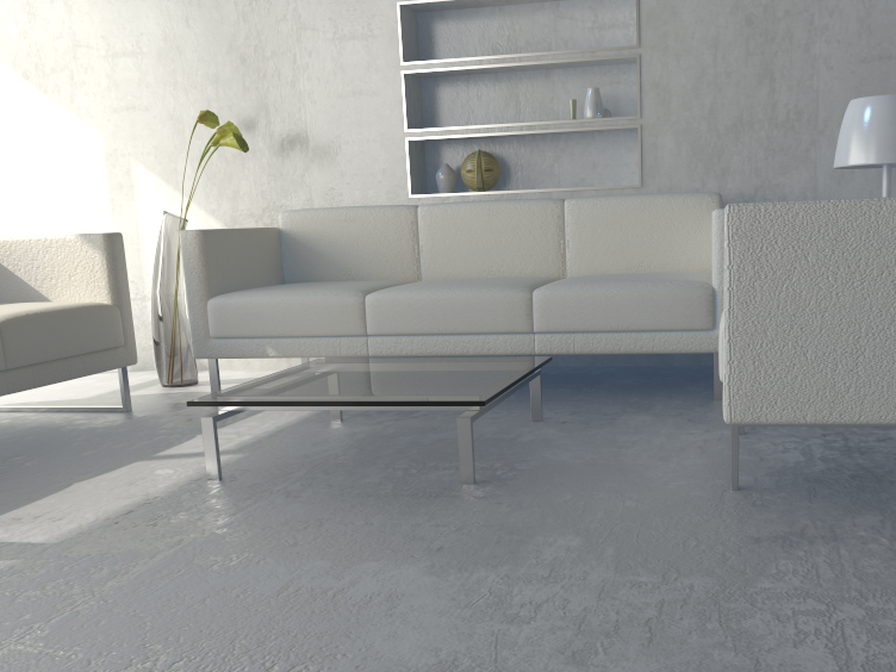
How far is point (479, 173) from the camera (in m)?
4.204
